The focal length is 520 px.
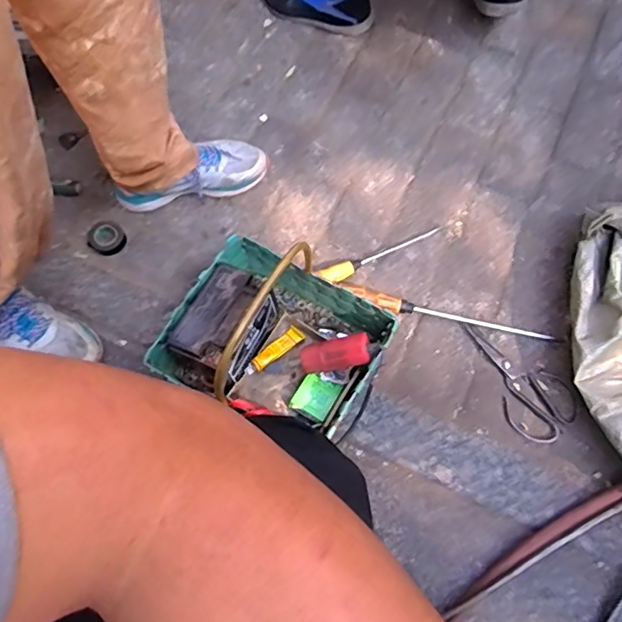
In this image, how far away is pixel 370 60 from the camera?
103.1cm

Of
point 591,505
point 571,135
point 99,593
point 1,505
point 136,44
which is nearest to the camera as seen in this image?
point 1,505

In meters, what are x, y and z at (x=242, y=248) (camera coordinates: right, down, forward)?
(-0.108, -0.097, 0.798)

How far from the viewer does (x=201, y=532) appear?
0.167 meters

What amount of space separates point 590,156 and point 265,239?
0.600 meters

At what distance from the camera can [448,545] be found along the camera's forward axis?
0.720m

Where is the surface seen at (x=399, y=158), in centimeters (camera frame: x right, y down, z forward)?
(15.7, -27.5, 95.1)

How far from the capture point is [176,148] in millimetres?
803

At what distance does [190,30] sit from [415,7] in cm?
46.7

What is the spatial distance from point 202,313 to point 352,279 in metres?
0.266

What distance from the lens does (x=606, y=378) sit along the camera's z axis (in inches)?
29.81

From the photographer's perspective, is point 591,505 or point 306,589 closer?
point 306,589

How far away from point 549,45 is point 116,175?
0.871 m

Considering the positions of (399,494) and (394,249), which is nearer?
(399,494)

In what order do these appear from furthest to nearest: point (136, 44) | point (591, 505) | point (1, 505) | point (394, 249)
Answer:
point (394, 249), point (591, 505), point (136, 44), point (1, 505)

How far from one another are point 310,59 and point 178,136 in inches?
14.91

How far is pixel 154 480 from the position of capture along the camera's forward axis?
16.6 centimetres

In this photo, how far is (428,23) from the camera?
106.7 centimetres

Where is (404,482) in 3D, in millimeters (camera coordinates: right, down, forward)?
(132, 243, 749)

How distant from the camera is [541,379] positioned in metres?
0.805

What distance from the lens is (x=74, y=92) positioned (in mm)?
651

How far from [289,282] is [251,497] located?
64.8 centimetres

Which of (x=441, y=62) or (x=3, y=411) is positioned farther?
(x=441, y=62)
